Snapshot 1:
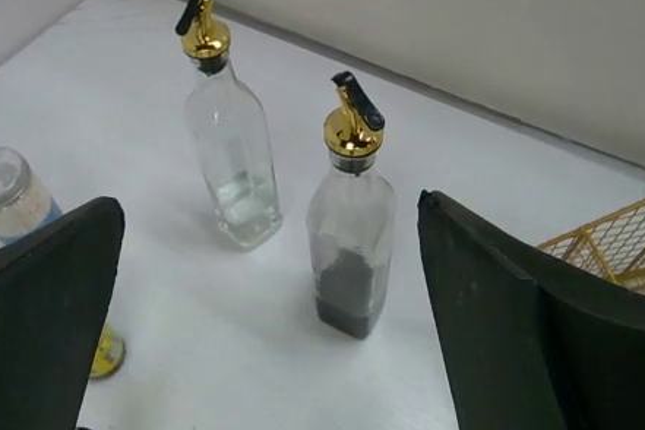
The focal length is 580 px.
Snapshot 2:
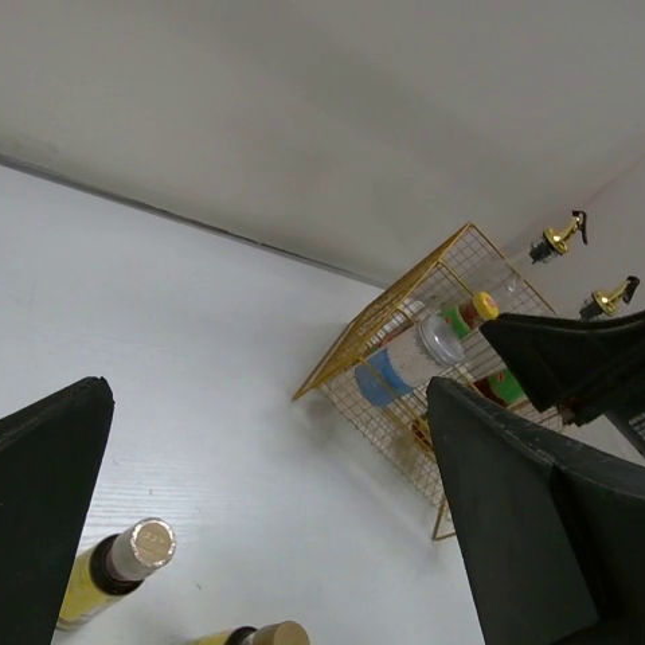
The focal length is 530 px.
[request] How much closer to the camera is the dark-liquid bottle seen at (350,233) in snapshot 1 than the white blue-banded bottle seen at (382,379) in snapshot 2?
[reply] 18.4 cm.
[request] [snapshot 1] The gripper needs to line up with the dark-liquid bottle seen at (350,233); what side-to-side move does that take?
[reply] Right: 4.6 cm.
